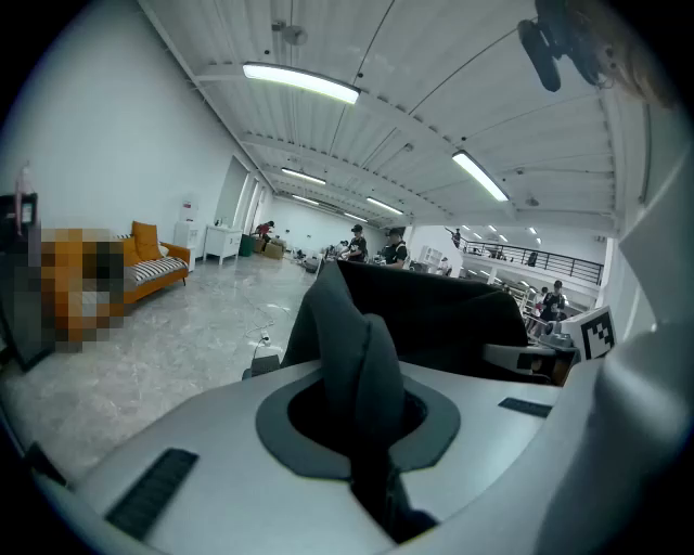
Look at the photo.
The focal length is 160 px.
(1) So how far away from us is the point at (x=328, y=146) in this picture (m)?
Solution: 2.618 metres.
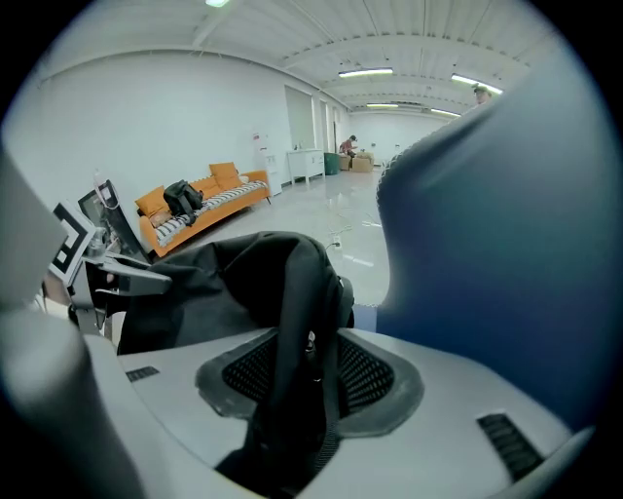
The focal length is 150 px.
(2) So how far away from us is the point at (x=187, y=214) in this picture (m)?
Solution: 1.187 metres.
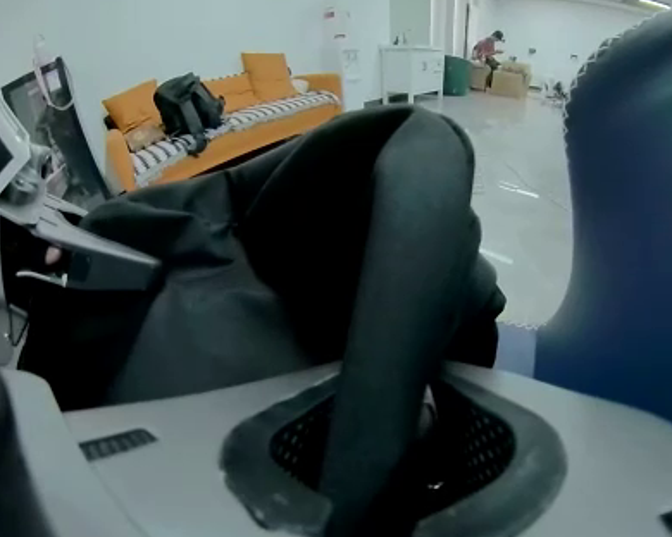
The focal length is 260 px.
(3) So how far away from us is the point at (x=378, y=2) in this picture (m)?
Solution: 2.081 metres.
